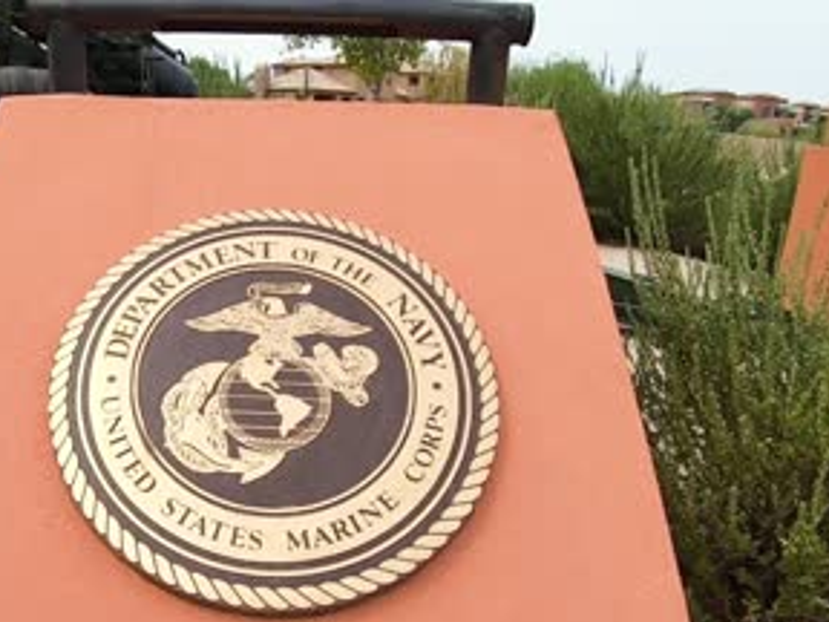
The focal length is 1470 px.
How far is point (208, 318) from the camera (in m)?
1.537
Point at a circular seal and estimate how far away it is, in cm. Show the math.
Location: (274, 413)
Endpoints: (50, 390), (493, 430)
Size in the image = √((493 - 50)² + (430 - 390)²) = 445 px
Physical size ≈ 45.8 cm
Distance from the camera = focal length · physical size / size in the image = 1470 · 45.8 / 445 = 151.3 cm
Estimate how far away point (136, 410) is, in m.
1.511
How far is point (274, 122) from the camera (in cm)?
160.7
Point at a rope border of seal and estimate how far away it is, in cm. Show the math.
Location: (274, 591)
Endpoints: (50, 430), (493, 453)
Size in the image = √((493 - 50)² + (453 - 430)²) = 444 px
Physical size ≈ 44.2 cm
Distance from the camera = focal length · physical size / size in the image = 1470 · 44.2 / 444 = 146.3 cm
